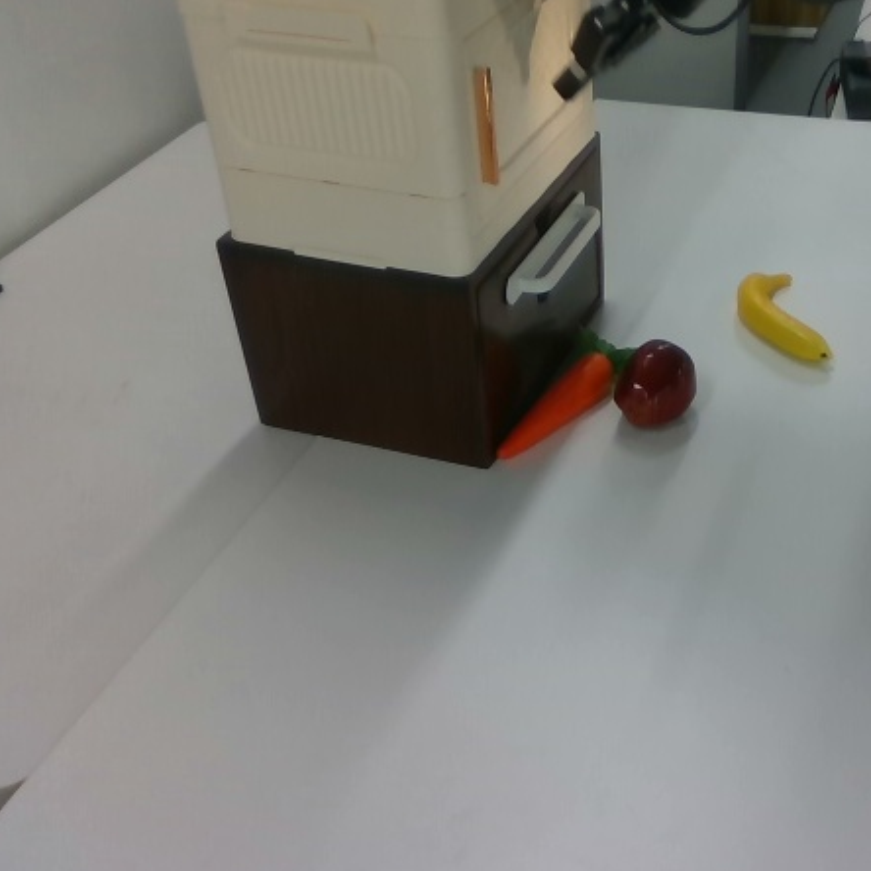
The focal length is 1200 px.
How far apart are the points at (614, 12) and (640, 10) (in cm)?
2.2
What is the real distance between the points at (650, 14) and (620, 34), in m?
0.035
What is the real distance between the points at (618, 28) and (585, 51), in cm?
3.9
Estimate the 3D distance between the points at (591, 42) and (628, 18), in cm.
3.7
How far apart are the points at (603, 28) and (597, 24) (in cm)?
0.6
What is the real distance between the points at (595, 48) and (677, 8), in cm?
7.6
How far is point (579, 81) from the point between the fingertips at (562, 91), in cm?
2.4
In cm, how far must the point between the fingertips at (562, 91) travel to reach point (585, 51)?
6.1
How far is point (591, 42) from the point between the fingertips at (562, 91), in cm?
8.5
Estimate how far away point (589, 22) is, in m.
1.003
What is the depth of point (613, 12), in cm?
100.7
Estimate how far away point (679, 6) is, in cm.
100.6
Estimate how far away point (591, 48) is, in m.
1.025
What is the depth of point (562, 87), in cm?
108.5
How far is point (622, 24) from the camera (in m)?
1.017
